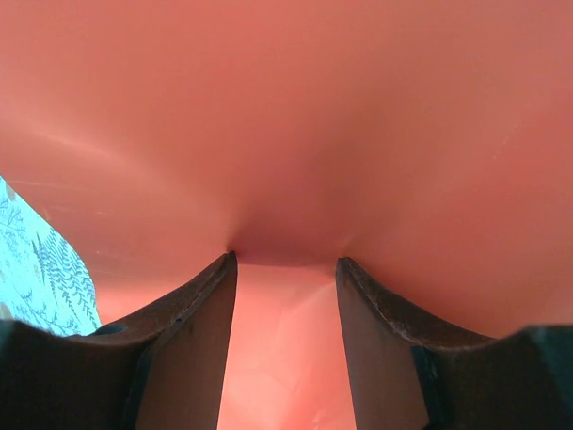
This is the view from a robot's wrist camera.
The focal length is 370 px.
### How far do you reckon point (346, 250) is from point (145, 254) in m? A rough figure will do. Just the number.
0.10

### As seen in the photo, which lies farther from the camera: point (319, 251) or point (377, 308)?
point (319, 251)

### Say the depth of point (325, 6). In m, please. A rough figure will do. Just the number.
0.11

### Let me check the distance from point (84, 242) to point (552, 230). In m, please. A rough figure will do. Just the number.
0.20

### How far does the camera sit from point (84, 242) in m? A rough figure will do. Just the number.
0.19

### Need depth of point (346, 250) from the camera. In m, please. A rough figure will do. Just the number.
0.14

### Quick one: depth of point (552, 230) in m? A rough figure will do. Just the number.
0.11

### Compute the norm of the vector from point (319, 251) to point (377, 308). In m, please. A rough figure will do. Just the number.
0.06

